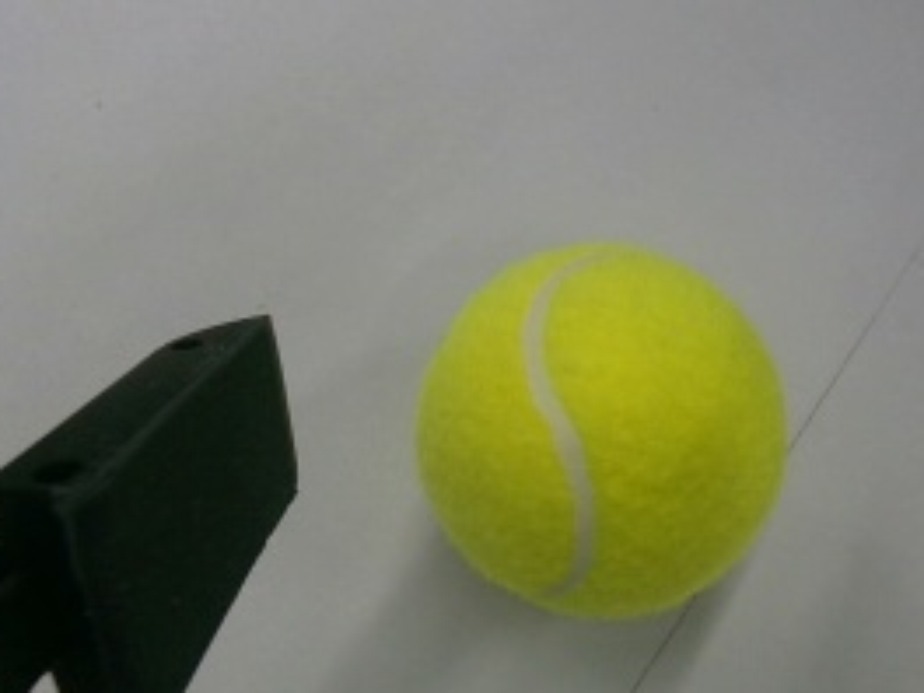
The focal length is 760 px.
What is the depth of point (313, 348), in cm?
17.3
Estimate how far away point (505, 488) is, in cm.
11.4
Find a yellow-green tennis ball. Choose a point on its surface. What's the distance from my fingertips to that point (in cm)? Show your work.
Where the fingertips would meet: pixel (611, 387), depth ≈ 10.8 cm
Yellow-green tennis ball: pixel (600, 411), depth ≈ 10.9 cm
Ahead = object depth - fingertip depth = 10.9 - 10.8 = 0.1 cm
Right of the fingertips ≈ -0.1 cm
Down from the fingertips ≈ 0.3 cm
Straight-line distance = √(ahead² + right² + down²) = √(0.1² + (-0.1)² + 0.3²) = 0.3 cm
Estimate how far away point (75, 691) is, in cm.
6.7
